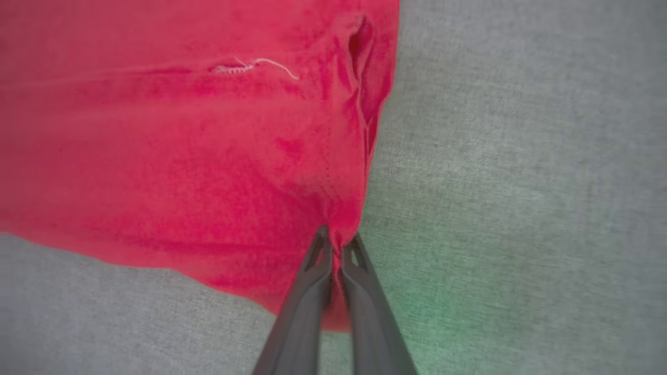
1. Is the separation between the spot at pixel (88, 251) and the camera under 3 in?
No.
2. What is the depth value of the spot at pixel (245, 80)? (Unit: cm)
12.5
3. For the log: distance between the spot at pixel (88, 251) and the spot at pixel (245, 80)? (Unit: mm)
122
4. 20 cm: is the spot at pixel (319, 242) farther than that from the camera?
No.
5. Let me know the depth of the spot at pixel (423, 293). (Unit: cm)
11.3
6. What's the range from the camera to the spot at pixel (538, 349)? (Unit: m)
0.108
